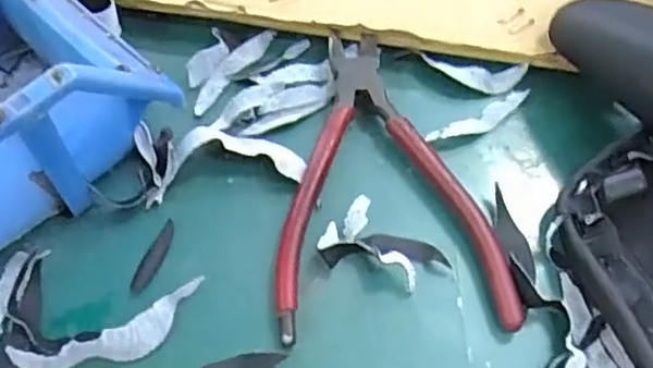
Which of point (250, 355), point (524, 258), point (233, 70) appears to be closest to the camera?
point (250, 355)

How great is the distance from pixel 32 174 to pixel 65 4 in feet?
0.28

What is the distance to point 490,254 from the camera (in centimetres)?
27.5

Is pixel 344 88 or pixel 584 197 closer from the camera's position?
pixel 584 197

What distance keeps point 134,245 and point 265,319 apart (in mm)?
65

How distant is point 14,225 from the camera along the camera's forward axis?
27.2cm

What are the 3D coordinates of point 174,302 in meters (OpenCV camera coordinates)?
(-0.060, 0.047, 0.265)

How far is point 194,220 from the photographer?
0.29m

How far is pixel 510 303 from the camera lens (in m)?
0.27

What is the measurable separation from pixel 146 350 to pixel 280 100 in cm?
12.4

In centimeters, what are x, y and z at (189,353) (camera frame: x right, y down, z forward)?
(-5.3, 6.6, 26.0)

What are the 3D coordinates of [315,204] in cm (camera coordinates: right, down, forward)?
(-0.5, 0.9, 28.9)

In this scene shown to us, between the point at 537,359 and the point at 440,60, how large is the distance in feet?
0.47

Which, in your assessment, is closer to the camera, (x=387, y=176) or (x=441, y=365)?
(x=441, y=365)

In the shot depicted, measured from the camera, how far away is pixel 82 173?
27.0cm

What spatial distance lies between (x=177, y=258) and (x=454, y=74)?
15.6 cm

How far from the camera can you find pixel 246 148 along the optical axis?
0.29m

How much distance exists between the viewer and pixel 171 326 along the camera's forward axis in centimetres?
26.5

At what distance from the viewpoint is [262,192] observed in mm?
291

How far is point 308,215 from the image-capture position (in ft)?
0.93

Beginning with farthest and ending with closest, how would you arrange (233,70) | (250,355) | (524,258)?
(233,70) > (524,258) > (250,355)

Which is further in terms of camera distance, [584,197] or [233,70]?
[233,70]

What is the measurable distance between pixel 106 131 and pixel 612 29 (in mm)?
215
